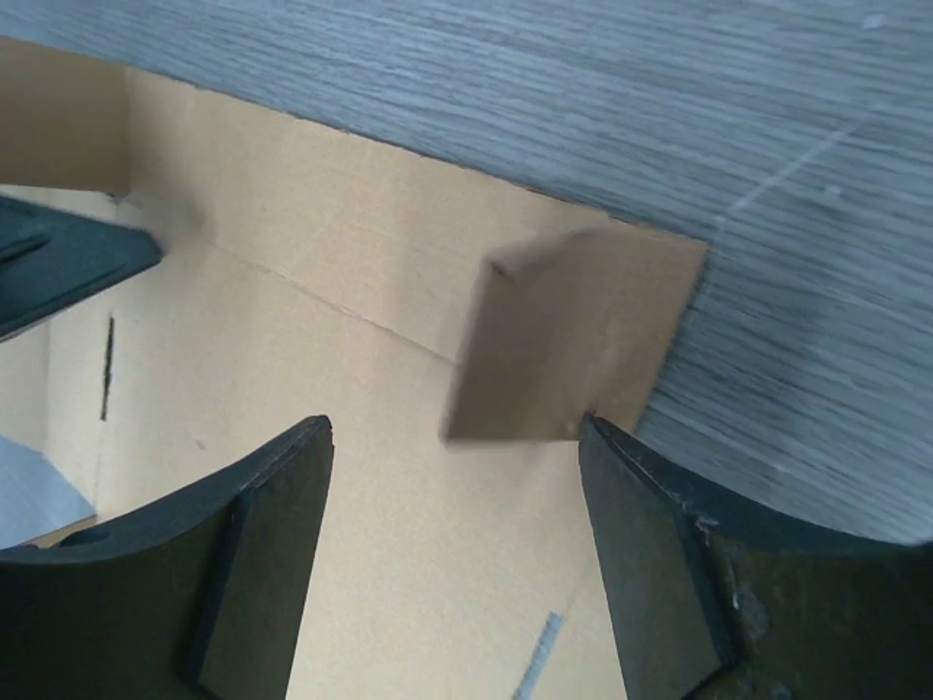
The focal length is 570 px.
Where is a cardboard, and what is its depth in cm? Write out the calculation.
Pixel: (63, 101)
Opposite edges: (64, 53), (64, 187)
Size in the image = 187 - 53 = 134 px
Real size ≈ 5.3 cm
Distance = focal length · real size / size in the image = 570 · 5.3 / 134 = 22.5 cm
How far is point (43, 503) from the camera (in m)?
0.369
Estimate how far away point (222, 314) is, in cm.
24.4
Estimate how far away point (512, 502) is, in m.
0.182
